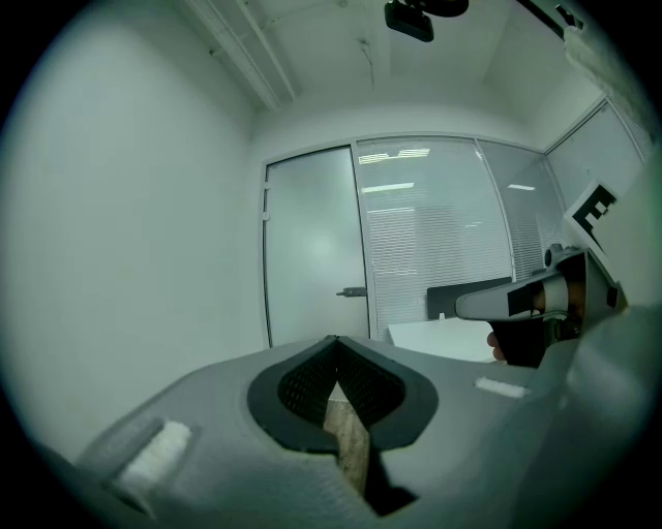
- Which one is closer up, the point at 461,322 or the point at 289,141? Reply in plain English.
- The point at 461,322 is nearer the lens.
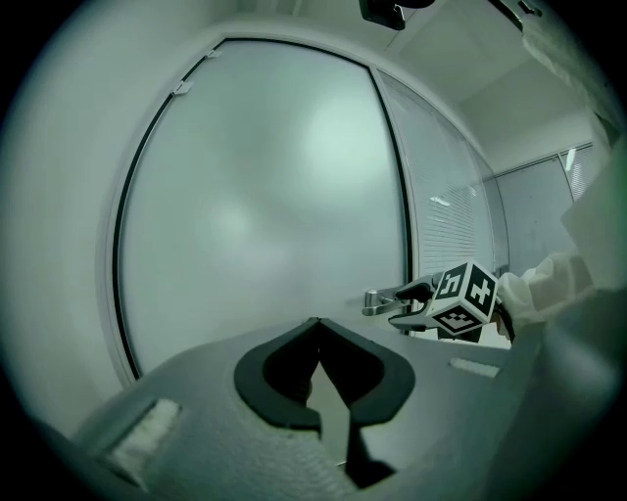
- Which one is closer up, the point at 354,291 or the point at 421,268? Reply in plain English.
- The point at 354,291 is nearer the lens.
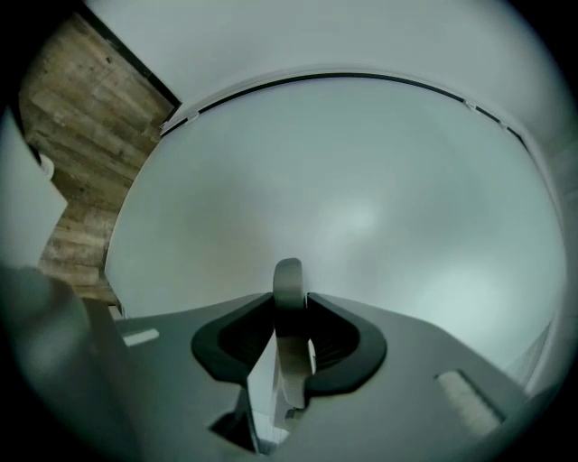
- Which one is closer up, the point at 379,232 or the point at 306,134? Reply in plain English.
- The point at 379,232 is nearer the lens.
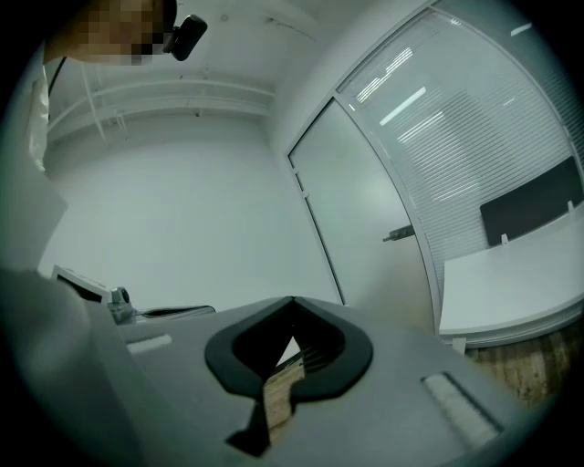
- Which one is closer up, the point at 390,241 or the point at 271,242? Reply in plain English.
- The point at 390,241 is nearer the lens.
